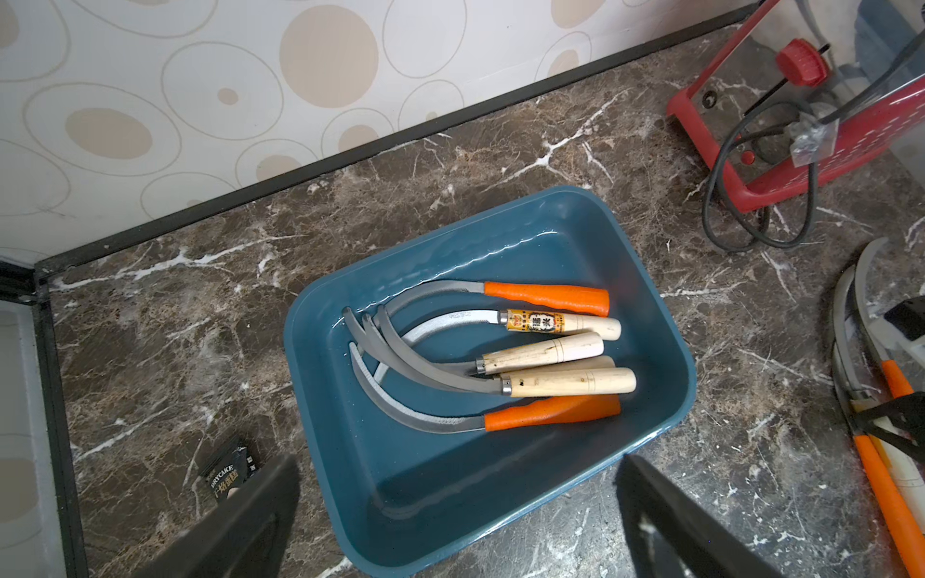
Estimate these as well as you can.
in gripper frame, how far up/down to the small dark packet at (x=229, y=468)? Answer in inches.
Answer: Go 7.7in down.
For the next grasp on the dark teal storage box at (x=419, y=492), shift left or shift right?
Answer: I'd say left.
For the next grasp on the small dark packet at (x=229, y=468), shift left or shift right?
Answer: I'd say left.
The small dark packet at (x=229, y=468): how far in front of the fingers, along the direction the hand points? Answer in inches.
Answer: 5.6in.
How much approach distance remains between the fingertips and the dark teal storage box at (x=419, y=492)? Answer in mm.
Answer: Looks like 140mm.
